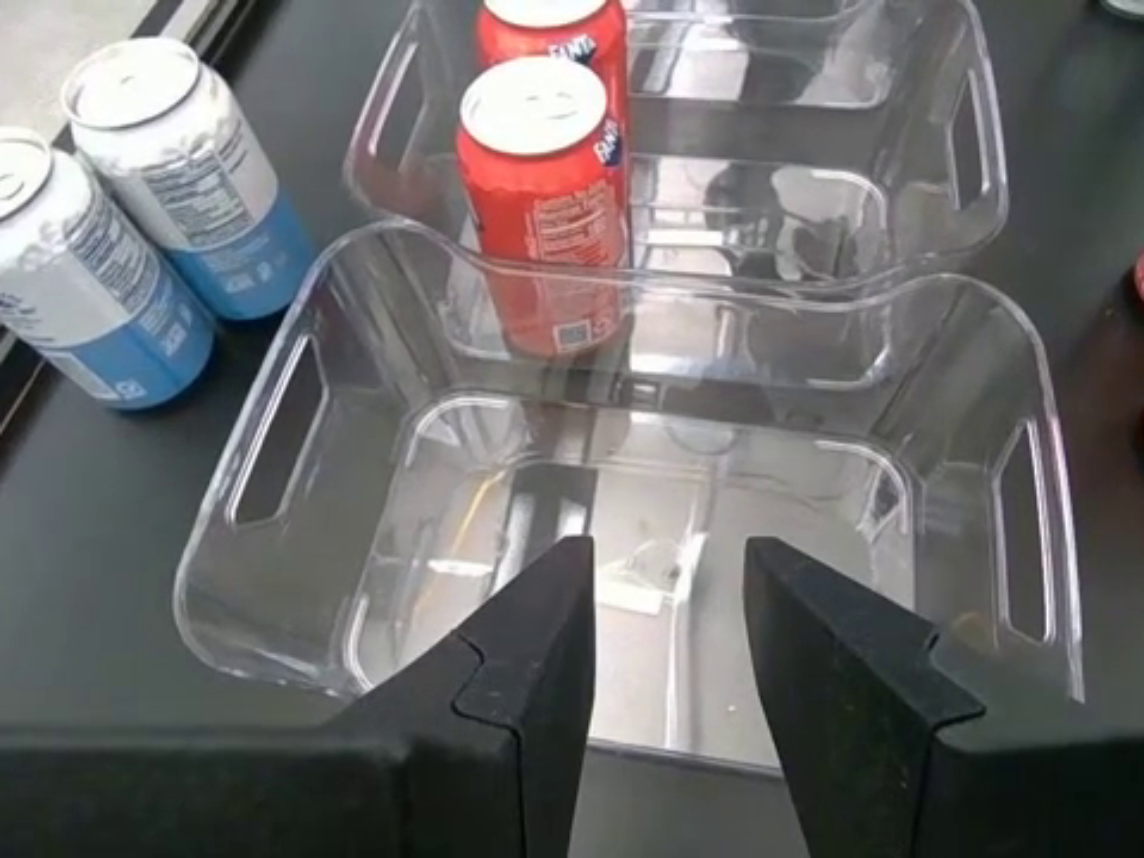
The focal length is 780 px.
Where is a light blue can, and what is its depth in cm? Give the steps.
Pixel: (163, 132)
Opposite edges: (137, 220), (251, 130)
Apparent size = √((251 − 137)² + (220 − 130)²) = 145 px
Real size ≈ 6.1 cm
Depth = focal length × real size ÷ apparent size = 780 × 6.1 ÷ 145 = 32.8 cm
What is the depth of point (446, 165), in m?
0.387
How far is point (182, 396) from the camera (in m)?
0.384
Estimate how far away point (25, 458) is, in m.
0.372
